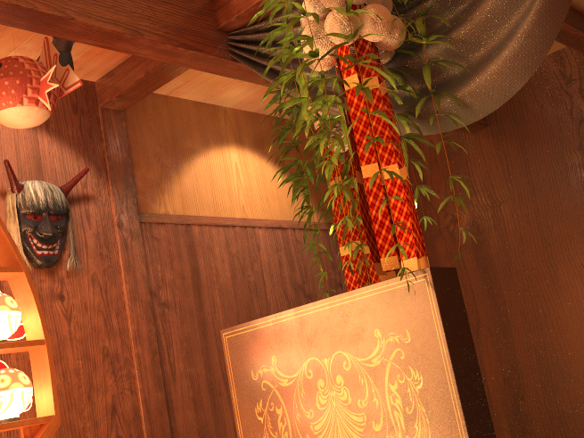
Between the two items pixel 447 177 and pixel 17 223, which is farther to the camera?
pixel 447 177

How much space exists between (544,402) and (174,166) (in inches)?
91.3

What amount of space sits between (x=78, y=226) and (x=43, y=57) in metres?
1.00

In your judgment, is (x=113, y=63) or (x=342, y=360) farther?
(x=113, y=63)

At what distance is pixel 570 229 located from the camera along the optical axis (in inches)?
162

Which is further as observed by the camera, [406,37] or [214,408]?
[214,408]

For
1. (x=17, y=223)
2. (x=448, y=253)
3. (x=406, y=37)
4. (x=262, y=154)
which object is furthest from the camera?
(x=448, y=253)

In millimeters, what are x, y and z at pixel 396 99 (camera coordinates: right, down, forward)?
(333, -382, 2494)

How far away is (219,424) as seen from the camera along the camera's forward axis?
11.6 feet

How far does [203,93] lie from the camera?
3940 millimetres

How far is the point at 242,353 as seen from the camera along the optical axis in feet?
8.20

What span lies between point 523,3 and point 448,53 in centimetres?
27

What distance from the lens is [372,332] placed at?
2.19 m

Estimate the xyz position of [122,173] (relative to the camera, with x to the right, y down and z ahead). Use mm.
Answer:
(-743, -201, 3555)

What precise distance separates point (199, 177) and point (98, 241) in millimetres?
680

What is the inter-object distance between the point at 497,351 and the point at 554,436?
547mm

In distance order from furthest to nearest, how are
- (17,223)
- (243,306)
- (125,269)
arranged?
(243,306), (125,269), (17,223)

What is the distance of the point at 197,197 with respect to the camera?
383 cm

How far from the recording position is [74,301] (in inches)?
127

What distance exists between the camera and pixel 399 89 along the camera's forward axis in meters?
2.45

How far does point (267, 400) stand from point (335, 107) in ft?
3.22

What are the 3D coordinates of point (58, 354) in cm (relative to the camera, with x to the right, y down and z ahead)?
(-89, 52, 311)

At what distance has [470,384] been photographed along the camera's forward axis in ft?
6.78
